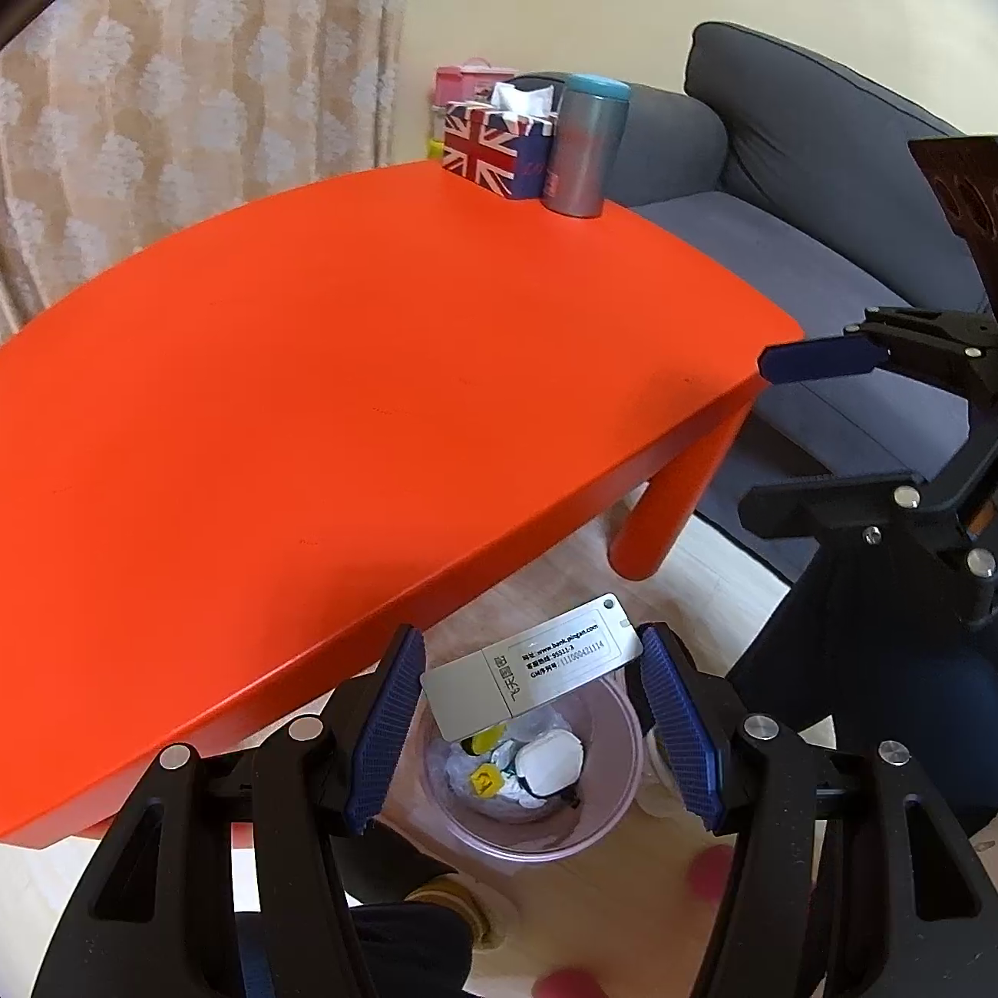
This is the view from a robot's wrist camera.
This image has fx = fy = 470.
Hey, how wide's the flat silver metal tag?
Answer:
~2.0 centimetres
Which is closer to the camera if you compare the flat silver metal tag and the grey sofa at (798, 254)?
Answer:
the flat silver metal tag
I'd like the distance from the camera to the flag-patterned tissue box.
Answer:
~40.2 centimetres
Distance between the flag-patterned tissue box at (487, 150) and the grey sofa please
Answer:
~54.7 centimetres
